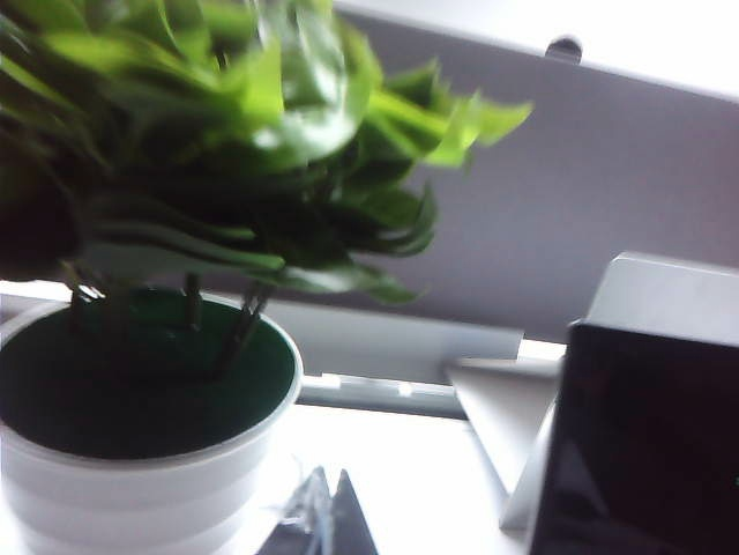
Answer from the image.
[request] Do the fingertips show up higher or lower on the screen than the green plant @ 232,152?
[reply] lower
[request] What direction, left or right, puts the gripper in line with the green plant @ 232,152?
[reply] left
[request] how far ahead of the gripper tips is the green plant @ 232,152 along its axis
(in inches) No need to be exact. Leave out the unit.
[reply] 4
